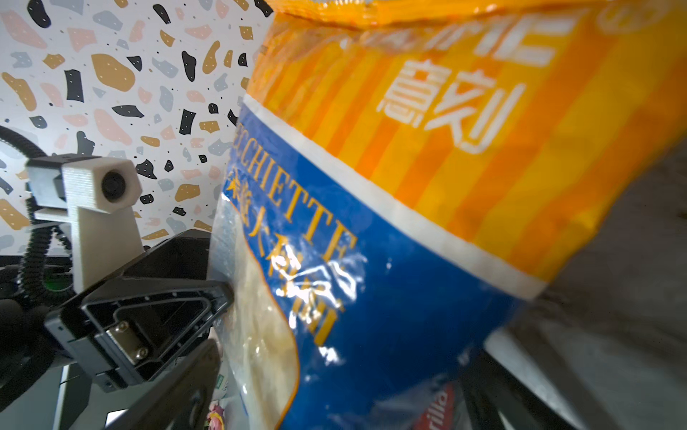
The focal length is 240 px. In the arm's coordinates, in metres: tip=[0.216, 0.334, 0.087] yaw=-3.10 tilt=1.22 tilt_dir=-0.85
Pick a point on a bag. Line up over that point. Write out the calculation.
Bag: at (447, 133)
Where the gripper would land: (335, 350)
Error right in the image ≈ 0.062 m
Error up in the image ≈ 0.052 m
Image right, in the arm's axes = (cos(yaw), sin(yaw)) = (cos(-3.10), sin(-3.10)) = (-0.999, -0.042)
Image up, in the arm's axes = (-sin(yaw), cos(yaw)) = (0.042, -0.999)
Move = error right · image right + error up · image up = 0.062 · (-0.999, -0.042) + 0.052 · (0.042, -0.999) = (-0.060, -0.055) m
Target = tip + move = (0.216, 0.334) + (-0.060, -0.055) = (0.156, 0.279) m
Distance to move = √((-0.060)² + (-0.055)²) = 0.081 m
Already lined up (within 0.02 m)? 0.081 ≥ 0.02, so no
